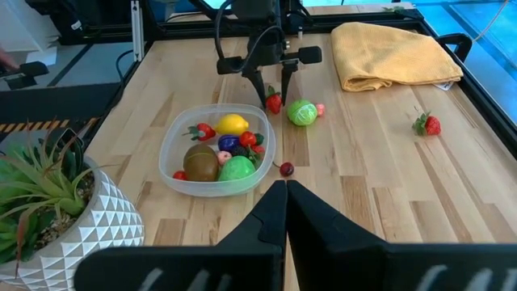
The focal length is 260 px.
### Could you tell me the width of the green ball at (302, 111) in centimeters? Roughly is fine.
I'd say 5 centimetres.

